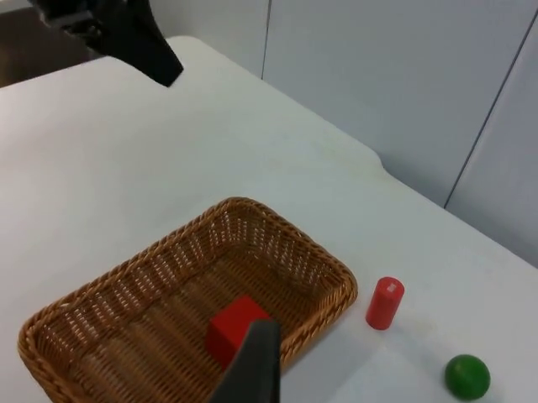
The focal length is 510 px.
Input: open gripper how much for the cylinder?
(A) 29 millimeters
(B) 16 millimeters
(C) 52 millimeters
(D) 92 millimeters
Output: A
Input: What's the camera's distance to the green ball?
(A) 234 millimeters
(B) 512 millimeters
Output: B
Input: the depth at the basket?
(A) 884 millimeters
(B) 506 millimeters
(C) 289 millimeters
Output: B
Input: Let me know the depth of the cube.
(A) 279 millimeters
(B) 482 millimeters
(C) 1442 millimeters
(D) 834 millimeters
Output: B
